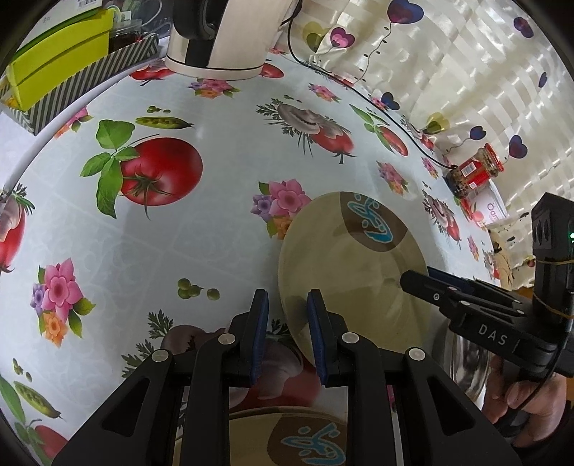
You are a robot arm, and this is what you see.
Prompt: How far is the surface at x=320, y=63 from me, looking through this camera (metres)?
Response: 0.34 m

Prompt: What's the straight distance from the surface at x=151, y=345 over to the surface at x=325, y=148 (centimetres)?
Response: 23 cm

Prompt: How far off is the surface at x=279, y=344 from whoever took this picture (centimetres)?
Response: 12 cm

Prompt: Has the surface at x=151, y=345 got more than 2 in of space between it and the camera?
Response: Yep

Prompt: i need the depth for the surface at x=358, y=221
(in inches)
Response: 7 in

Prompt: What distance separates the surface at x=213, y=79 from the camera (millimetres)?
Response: 202 mm

